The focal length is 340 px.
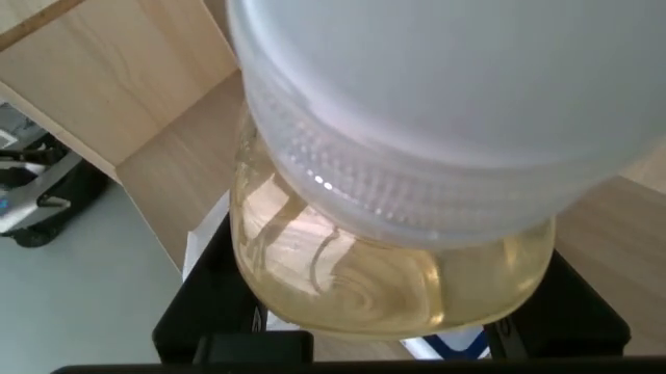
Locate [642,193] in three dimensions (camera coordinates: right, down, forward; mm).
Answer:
(363, 9, 393)

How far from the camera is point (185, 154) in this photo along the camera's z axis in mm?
635

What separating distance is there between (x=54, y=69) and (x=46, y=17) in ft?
0.247

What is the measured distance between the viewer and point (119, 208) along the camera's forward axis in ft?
5.657

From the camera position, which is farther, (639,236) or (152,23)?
(152,23)

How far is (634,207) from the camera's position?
38.8 cm

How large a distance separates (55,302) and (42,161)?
75.2 cm

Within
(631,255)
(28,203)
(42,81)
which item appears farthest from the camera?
(28,203)

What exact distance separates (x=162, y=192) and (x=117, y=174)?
141mm

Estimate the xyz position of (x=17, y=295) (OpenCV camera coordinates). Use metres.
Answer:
(-1.462, 0.510, 1.565)

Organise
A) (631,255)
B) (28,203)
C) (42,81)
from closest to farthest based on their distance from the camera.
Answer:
(631,255) < (42,81) < (28,203)

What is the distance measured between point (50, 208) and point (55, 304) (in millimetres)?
482

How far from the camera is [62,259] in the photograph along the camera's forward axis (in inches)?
64.07

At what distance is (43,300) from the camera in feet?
4.980

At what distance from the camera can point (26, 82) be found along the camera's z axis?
0.514m

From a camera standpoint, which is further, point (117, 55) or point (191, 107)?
point (191, 107)

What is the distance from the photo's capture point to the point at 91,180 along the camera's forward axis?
1.736 m

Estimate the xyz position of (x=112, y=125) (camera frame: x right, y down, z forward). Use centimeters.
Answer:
(-40.7, -11.4, 62.6)

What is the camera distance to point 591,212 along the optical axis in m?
0.397

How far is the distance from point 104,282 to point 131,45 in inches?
51.27

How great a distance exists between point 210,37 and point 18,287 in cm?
173.5

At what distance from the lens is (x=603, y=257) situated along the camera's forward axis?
0.370 m

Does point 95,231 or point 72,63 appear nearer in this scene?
point 72,63
